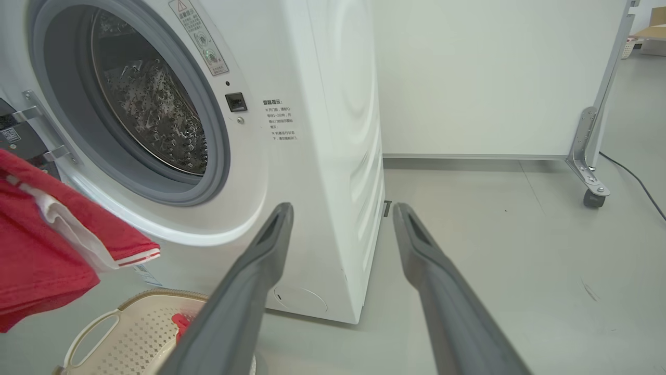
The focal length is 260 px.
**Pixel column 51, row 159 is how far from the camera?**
Maybe 40.4 centimeters.

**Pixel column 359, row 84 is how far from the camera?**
Maybe 41.8 centimeters.

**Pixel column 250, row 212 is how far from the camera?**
Maybe 38.1 centimeters.

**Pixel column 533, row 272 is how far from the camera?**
Maybe 54.6 centimeters.

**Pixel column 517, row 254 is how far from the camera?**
Maybe 58.9 centimeters.

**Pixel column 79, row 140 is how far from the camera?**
Maybe 40.1 centimeters.

